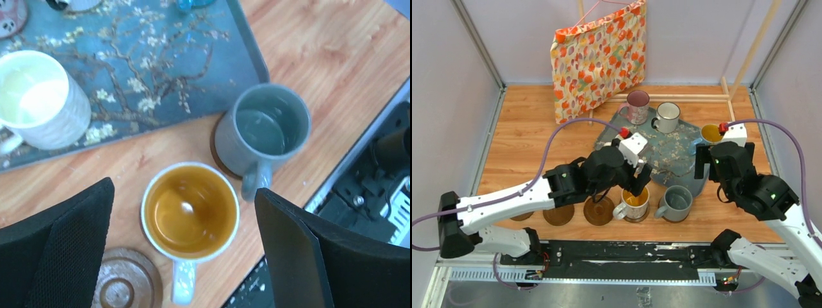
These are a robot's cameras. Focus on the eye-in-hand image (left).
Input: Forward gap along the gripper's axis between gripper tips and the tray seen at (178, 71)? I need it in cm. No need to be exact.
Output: 28 cm
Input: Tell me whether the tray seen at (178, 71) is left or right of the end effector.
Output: left
